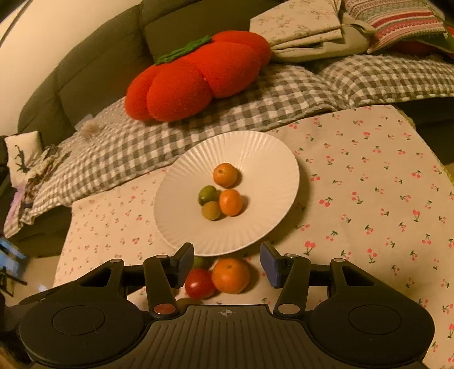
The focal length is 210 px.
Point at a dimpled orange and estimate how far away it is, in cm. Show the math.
Pixel: (230, 275)
Endpoints: (210, 276), (250, 276)
Size in pixels = 250 - 210 = 40 px
Actual size ≈ 4.4 cm
Depth = focal length · actual size / size in pixels = 210 · 4.4 / 40 = 23.1 cm
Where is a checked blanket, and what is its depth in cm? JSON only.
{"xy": [284, 94], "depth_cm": 36.2}
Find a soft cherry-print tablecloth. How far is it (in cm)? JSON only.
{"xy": [369, 199], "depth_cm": 22.7}
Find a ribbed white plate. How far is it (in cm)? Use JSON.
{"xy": [255, 148], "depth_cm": 31.3}
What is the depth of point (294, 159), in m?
0.26
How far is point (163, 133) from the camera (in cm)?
40.8
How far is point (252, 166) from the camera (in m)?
0.31
